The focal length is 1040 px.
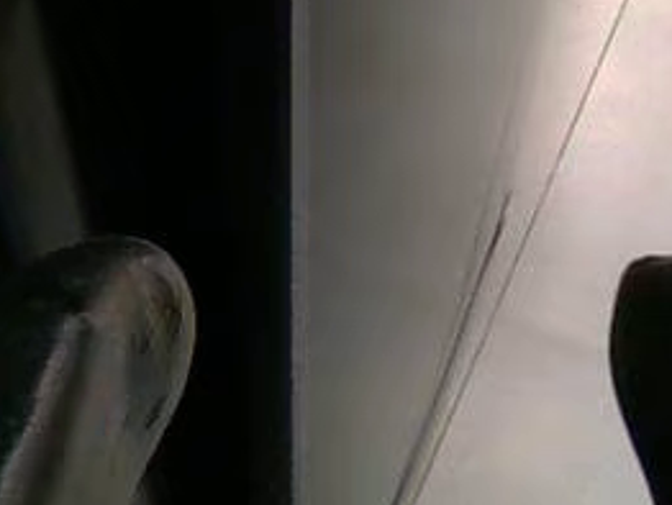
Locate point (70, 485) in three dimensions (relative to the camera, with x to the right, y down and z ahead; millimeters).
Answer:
(-17, 15, 67)

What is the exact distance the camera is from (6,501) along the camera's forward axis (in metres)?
0.061

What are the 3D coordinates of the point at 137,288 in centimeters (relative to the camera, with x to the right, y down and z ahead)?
(-1.7, 0.3, 8.9)

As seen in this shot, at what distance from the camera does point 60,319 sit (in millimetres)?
76

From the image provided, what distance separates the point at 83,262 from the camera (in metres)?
0.088

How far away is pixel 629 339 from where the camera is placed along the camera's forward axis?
98 mm

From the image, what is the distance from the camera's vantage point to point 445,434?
0.902 metres

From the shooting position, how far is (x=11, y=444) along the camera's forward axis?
0.210 feet

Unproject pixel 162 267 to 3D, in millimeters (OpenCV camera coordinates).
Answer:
(-16, 1, 98)

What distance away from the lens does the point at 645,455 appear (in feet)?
0.325

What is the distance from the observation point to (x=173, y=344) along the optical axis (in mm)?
99

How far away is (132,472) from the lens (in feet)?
0.280
